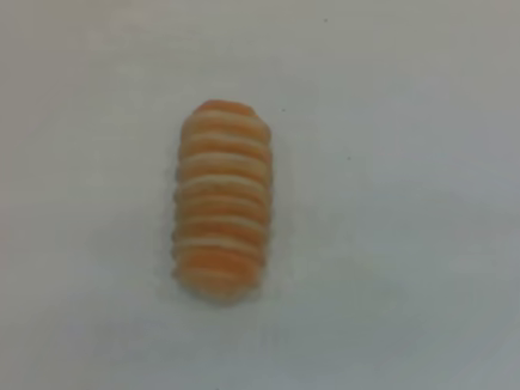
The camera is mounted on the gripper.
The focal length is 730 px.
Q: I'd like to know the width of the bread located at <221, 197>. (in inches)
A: 2.4 inches, roughly.
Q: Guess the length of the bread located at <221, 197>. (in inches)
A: Best guess, 5.3 inches.
